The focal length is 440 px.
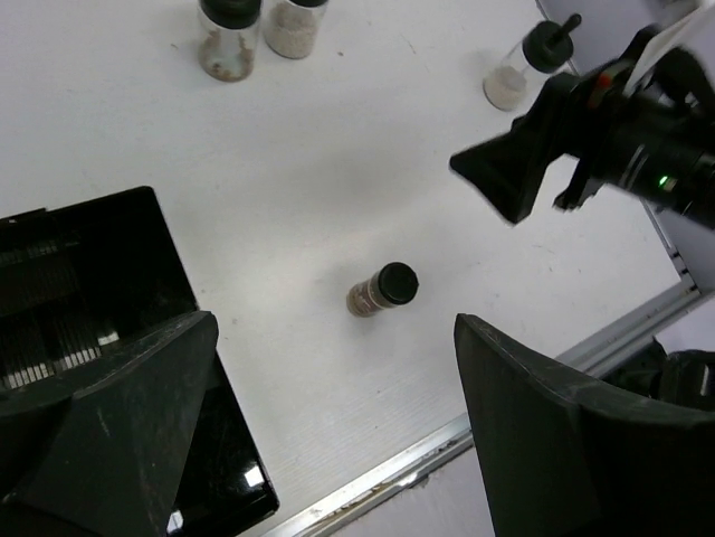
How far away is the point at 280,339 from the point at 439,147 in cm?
33.4

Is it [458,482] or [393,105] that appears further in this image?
[393,105]

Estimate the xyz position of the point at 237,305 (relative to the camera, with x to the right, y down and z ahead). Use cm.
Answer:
(-11.8, 3.5, 46.6)

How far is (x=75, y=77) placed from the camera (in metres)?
0.467

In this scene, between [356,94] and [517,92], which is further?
[517,92]

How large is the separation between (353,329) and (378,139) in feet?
0.815

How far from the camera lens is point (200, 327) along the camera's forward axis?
0.137 metres

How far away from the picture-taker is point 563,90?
23.8 centimetres

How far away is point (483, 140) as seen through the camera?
619mm

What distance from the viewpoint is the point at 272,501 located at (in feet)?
1.268

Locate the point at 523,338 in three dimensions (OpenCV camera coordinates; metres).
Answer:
(0.225, 0.085, 0.565)

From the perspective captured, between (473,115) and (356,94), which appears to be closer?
(356,94)

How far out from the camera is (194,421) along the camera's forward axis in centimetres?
13.3

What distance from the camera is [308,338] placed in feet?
1.578

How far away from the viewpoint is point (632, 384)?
547 millimetres

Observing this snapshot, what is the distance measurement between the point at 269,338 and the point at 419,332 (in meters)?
0.177

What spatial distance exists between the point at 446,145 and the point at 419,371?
0.305 meters

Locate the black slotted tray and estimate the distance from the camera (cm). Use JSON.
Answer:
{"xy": [78, 281], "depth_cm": 38.8}
